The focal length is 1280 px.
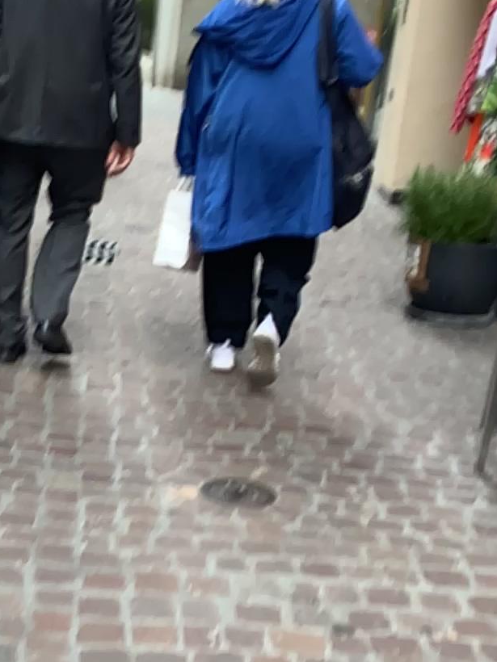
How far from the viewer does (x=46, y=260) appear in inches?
169

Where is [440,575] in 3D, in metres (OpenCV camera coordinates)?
(0.45, 0.57, 3.07)

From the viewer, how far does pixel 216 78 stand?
4.24 m

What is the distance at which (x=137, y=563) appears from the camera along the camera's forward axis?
2952 millimetres

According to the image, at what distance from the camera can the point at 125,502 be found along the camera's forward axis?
3.29 m

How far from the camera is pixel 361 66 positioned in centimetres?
425

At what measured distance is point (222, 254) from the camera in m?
4.35

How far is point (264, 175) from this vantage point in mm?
4274

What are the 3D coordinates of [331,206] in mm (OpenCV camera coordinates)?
(275, -418, 4305)

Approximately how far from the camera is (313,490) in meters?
3.52

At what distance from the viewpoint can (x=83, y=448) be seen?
3.63m
